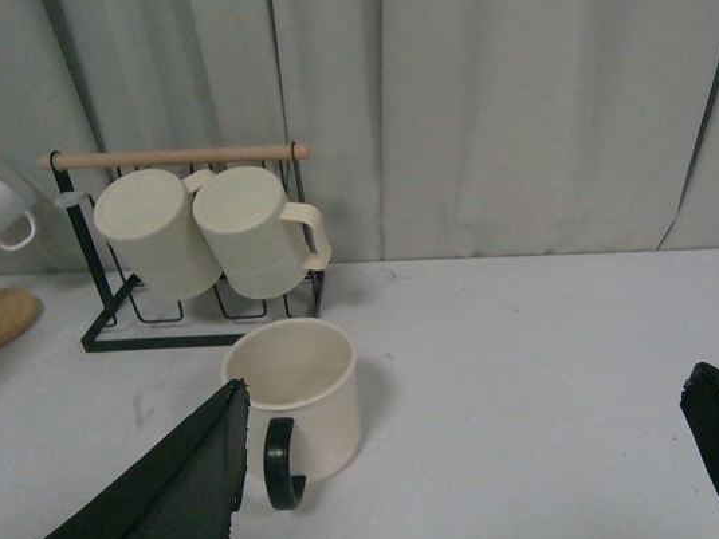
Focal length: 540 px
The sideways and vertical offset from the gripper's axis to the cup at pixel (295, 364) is 95 millimetres left and 220 millimetres down.
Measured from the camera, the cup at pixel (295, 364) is 436 millimetres away.
